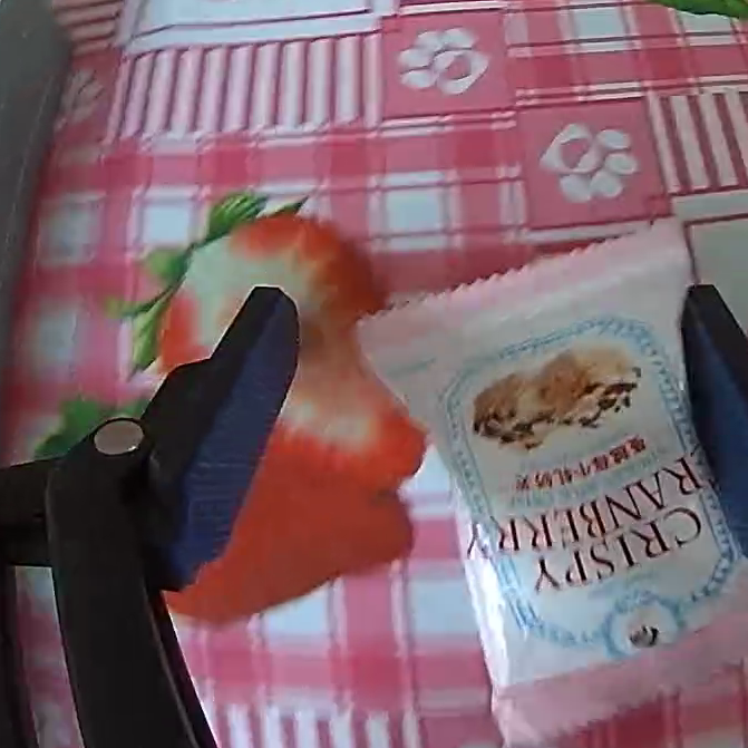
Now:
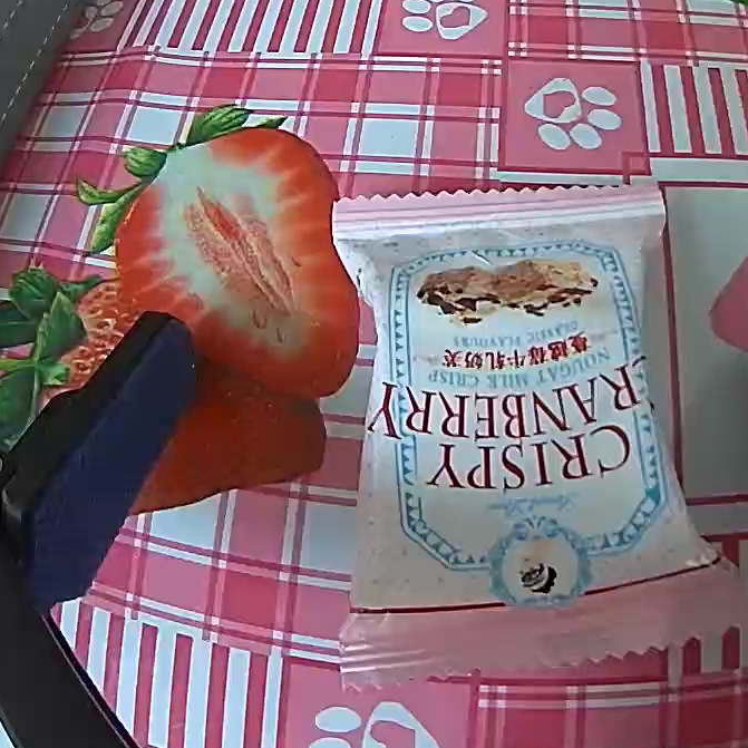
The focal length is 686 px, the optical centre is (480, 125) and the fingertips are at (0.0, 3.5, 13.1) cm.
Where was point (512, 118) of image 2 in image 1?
[532, 174]
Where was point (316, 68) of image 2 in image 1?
[323, 141]
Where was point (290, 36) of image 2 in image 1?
[288, 106]
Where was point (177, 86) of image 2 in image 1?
[182, 177]
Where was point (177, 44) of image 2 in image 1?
[171, 127]
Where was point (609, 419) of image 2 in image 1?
[678, 503]
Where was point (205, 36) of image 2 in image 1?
[198, 115]
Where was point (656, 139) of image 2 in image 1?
[673, 178]
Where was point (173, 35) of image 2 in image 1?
[164, 118]
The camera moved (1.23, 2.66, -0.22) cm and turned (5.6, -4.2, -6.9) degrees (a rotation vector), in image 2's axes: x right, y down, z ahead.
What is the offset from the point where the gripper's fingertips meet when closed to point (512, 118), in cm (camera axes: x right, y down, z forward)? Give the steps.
Match in image 1: (532, 174)
Lens distortion: small
With the camera's turn undone = (532, 174) rotated by (-5.6, 4.2, 6.9) degrees = (573, 252)
Disparity in y = 252 - 118 = 134 px
Pixels from centre = 252 - 125 = 127 px
Depth = (focal length × move down - pixels from centre × move ahead) / disparity = (686 × 2.66 - 127 × (-0.22)) / 134 = (1824.76 - (-27.94)) / 134 = 1852.7 / 134 = 13.8 cm
Right of the camera = (x - centre x) × depth / focal length = (512 - 480) × 13.8 / 686 = 0.6 cm
Down from the camera = (y - centre y) × depth / focal length = (118 - 125) × 13.8 / 686 = -0.1 cm
Offset = (right, down, depth) - fingertips = (0.6, -0.1, 13.8) - (0.0, 3.5, 13.1) = (0.6, -3.6, 0.7) cm
Between the fingers? no
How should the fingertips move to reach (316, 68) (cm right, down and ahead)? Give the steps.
Match in image 1: (323, 141)
Lens distortion: small
With the camera's turn undone = (323, 141) rotated by (-5.6, 4.2, 6.9) degrees = (370, 192)
Disparity in y = 192 - 68 = 124 px
Pixels from centre = 192 - 125 = 67 px
Depth = (focal length × move down - pixels from centre × move ahead) / disparity = (686 × 2.66 - 67 × (-0.22)) / 124 = (1824.76 - (-14.74)) / 124 = 1839.5 / 124 = 14.8 cm
Right of the camera = (x - centre x) × depth / focal length = (316 - 480) × 14.8 / 686 = -3.5 cm
Down from the camera = (y - centre y) × depth / focal length = (68 - 125) × 14.8 / 686 = -1.2 cm
Offset = (right, down, depth) - fingertips = (-3.5, -1.2, 14.8) - (0.0, 3.5, 13.1) = (-3.5, -4.7, 1.7) cm
Between the fingers? no
